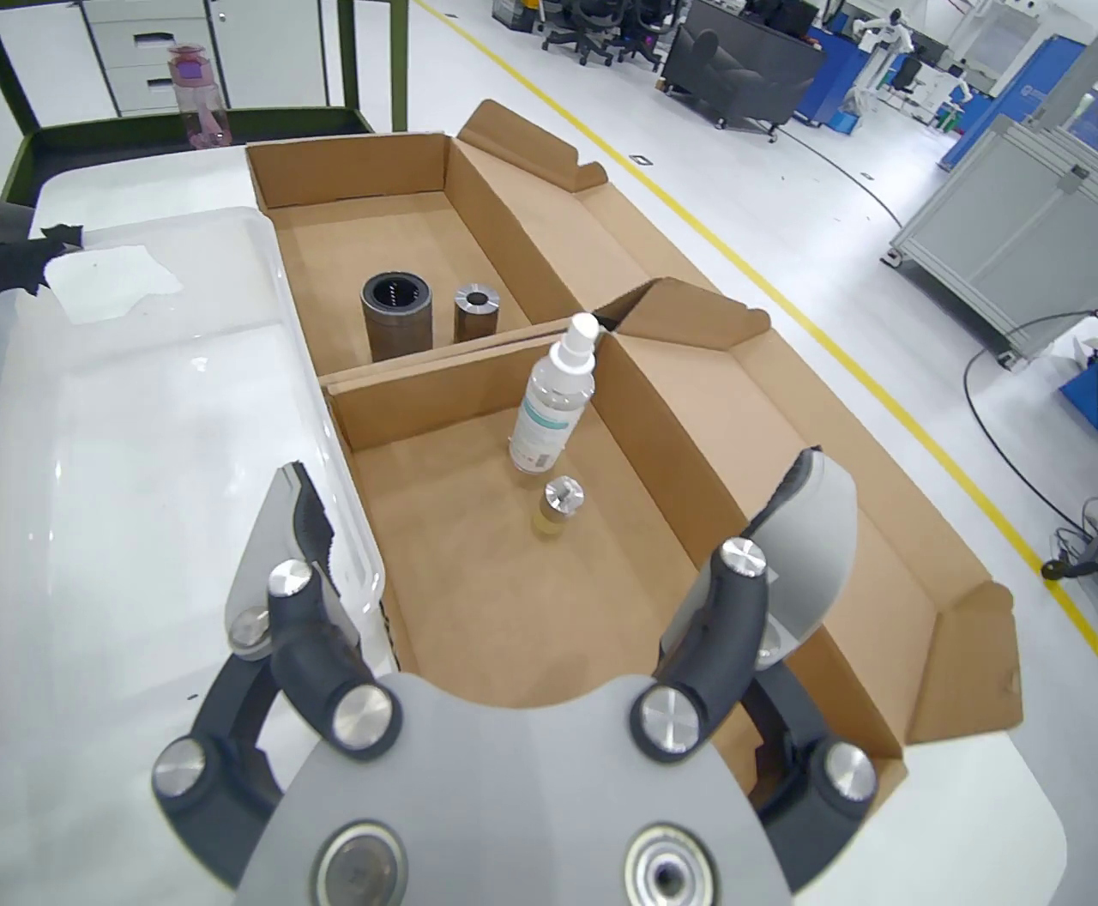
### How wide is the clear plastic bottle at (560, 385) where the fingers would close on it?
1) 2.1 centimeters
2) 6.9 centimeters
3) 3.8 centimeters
3

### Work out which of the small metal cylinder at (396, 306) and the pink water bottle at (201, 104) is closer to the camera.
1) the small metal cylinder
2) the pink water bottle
1

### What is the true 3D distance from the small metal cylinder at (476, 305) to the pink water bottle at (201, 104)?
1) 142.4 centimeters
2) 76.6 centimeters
2

